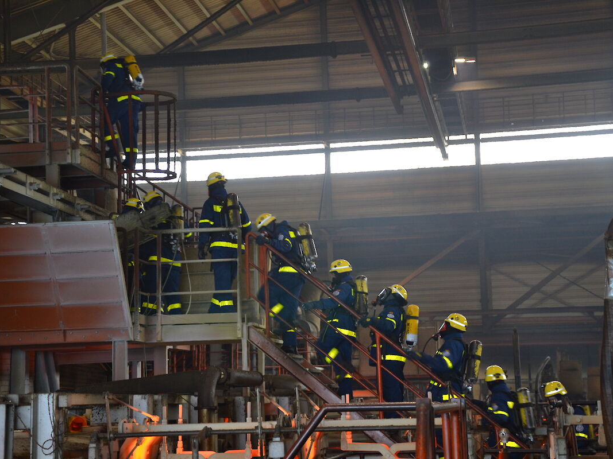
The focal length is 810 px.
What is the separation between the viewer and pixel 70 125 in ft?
36.7

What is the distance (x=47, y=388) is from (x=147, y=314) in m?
1.93

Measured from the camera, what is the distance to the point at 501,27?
24.6 metres

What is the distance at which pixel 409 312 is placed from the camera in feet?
41.6

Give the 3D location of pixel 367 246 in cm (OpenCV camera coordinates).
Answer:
(187, 53, 2473)

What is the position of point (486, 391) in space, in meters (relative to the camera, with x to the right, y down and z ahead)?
(5.35, 4.79, 24.17)

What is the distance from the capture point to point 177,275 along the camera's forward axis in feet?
40.5

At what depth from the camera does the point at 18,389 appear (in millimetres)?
11049

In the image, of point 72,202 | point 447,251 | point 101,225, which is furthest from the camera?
point 447,251

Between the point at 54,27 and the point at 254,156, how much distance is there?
7.67m

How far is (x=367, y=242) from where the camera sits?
2471 cm

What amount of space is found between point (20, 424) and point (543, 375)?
16.0 m

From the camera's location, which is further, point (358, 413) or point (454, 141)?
point (454, 141)

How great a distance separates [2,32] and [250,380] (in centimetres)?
1309

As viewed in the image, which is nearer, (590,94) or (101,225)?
(101,225)

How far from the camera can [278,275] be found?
12.1 meters

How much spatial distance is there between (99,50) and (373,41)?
10056 mm

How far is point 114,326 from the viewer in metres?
10.6

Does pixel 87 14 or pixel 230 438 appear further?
pixel 87 14

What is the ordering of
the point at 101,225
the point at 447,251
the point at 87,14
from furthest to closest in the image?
the point at 447,251
the point at 87,14
the point at 101,225

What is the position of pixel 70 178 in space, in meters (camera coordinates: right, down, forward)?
(-3.61, -0.79, 12.40)

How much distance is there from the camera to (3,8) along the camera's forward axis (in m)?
17.8

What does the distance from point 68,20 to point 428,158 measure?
11.1 metres
